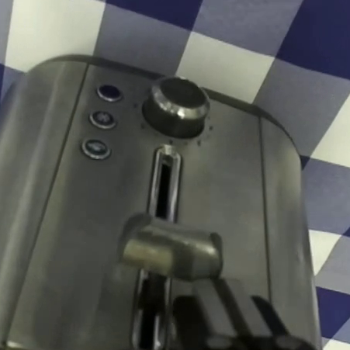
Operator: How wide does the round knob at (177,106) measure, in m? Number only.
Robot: 0.024
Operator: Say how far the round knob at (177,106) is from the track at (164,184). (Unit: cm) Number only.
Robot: 3.4
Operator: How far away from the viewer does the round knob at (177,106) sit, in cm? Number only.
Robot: 22.0
